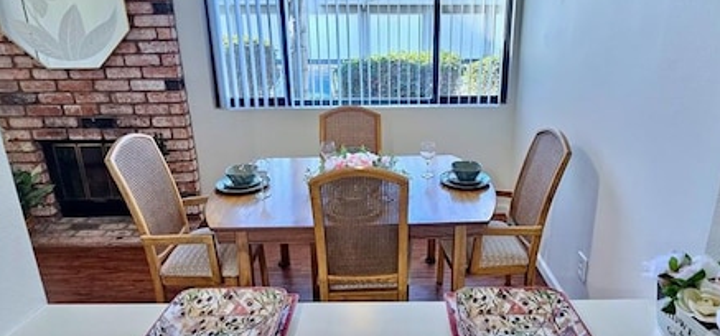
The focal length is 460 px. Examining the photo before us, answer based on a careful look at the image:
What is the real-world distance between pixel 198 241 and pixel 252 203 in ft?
0.86

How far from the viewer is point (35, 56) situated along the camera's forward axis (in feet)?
10.3

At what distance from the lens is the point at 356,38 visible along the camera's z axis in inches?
125

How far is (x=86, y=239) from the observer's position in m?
3.33

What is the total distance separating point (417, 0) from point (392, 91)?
2.12ft

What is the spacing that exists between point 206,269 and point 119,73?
1.78 metres

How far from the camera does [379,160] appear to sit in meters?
2.25

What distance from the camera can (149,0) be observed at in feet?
9.86

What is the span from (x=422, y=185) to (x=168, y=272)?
1189 millimetres

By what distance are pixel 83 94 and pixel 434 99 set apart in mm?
2386

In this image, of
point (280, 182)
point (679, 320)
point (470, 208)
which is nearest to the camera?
point (679, 320)

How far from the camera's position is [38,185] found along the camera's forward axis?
3451 millimetres

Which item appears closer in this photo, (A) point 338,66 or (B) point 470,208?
(B) point 470,208

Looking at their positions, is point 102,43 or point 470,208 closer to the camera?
point 470,208

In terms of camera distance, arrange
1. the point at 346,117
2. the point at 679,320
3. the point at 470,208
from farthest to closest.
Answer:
the point at 346,117 → the point at 470,208 → the point at 679,320

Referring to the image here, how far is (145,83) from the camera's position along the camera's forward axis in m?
3.19

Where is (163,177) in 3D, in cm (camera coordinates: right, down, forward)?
(-92, 4, 228)

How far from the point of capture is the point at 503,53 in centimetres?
317

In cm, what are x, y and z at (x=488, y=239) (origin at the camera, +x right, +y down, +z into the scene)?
(61, 33, 215)

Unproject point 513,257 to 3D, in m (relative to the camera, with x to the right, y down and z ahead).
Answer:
(0.69, 0.40, 2.05)

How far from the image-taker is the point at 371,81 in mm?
3279

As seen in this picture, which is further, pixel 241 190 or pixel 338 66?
pixel 338 66

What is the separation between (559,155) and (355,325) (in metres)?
1.35
